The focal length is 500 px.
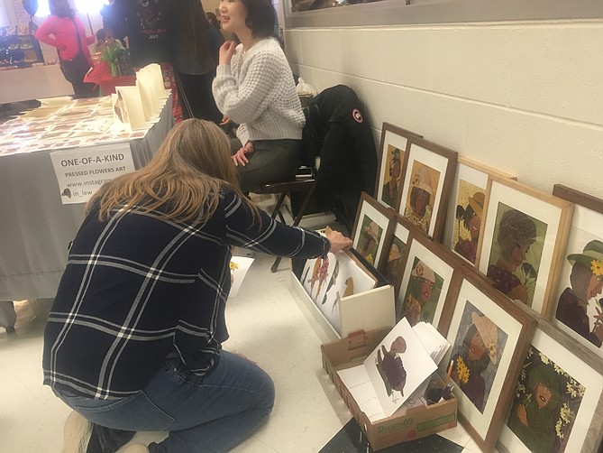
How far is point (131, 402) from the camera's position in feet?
4.31

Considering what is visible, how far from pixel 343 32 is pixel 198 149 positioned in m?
1.33

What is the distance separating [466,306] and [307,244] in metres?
0.52

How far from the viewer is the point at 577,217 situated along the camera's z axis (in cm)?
122

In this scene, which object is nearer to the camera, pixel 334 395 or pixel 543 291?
pixel 543 291

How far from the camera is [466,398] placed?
1.46m

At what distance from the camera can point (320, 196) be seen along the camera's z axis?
9.30ft

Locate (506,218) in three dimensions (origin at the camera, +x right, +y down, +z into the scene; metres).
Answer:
(0.59, -0.02, 1.44)

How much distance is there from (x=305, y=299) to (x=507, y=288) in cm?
92

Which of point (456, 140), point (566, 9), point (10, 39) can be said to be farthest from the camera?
point (10, 39)

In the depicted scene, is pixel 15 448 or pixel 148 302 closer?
pixel 148 302

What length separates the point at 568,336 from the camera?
3.95 ft

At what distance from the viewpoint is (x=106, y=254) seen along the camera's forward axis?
125 centimetres

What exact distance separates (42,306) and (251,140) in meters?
1.27

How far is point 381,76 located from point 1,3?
5.12 meters

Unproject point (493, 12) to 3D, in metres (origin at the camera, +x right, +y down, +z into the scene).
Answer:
(0.52, -0.58, 1.37)

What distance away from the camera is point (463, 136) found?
162cm

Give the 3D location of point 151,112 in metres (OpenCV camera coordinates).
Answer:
(-0.71, -0.54, 2.39)

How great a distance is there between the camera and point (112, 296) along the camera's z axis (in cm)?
125

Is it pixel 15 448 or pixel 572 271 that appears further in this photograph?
pixel 15 448

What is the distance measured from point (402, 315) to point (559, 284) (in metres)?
0.65

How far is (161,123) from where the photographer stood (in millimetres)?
2475

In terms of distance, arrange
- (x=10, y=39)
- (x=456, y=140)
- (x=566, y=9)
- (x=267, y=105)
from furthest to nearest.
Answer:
(x=10, y=39)
(x=267, y=105)
(x=456, y=140)
(x=566, y=9)
